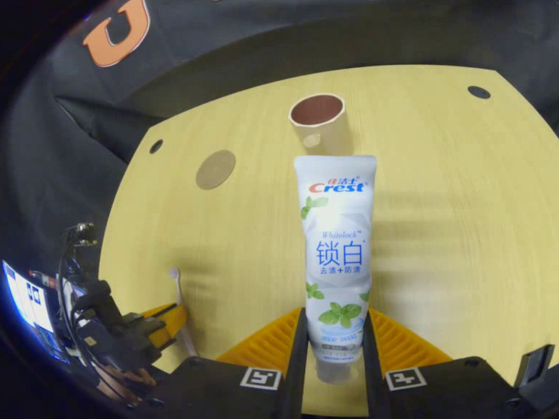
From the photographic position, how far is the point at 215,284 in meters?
0.313

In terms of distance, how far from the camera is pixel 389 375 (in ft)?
0.178

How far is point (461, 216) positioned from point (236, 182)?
333 mm

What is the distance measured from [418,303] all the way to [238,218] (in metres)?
0.272

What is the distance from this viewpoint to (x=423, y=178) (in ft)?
0.903

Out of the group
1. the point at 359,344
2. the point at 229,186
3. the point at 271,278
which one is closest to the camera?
the point at 359,344

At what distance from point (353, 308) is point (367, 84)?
0.467m

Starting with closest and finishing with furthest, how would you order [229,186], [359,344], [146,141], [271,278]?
1. [359,344]
2. [271,278]
3. [229,186]
4. [146,141]

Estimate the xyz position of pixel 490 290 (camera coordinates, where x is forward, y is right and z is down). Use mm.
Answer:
(179, 241, 104)

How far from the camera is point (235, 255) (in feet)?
1.058

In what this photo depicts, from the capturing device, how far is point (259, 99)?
488mm

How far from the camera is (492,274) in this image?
0.187m

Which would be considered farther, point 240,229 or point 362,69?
point 362,69

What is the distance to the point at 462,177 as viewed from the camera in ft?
0.831

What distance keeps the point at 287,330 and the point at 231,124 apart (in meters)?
0.469

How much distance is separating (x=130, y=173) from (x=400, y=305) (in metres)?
0.703

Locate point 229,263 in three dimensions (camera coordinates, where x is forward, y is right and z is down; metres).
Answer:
(0.320, -0.072, 0.082)

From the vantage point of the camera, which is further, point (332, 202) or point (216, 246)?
point (216, 246)

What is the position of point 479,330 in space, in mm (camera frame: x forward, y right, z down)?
(164, 220, 155)

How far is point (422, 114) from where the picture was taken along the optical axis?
12.59 inches

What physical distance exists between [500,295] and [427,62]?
54.3 cm

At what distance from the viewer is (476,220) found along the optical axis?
22.3cm

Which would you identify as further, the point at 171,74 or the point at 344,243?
the point at 171,74
